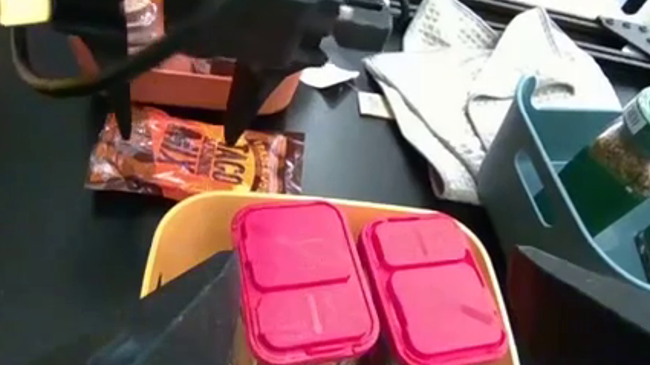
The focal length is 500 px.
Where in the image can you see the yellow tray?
(178, 261)

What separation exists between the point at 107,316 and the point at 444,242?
0.543 feet

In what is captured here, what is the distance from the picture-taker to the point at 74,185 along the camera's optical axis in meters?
0.286

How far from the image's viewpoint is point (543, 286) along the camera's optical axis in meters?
0.091

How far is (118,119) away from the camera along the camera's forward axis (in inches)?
9.73

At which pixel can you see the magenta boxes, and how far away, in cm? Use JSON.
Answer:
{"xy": [299, 298], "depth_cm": 17.9}

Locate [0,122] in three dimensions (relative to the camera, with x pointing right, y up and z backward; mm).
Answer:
(-197, 36, -301)

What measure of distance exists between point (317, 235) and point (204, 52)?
3.16 inches

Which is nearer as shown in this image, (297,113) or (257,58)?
(257,58)

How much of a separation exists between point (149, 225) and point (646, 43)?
509mm

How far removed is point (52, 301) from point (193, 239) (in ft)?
0.256

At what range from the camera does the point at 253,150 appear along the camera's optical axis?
12.52 inches

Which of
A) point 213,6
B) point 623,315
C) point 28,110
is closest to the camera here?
point 623,315

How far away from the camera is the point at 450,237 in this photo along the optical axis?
0.212m

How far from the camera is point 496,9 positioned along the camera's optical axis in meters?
0.498

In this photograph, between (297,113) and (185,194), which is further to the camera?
(297,113)

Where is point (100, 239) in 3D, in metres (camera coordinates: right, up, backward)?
(-0.121, -0.031, -0.268)

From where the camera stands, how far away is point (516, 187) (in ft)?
0.947

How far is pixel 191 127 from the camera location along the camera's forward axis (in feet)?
1.020
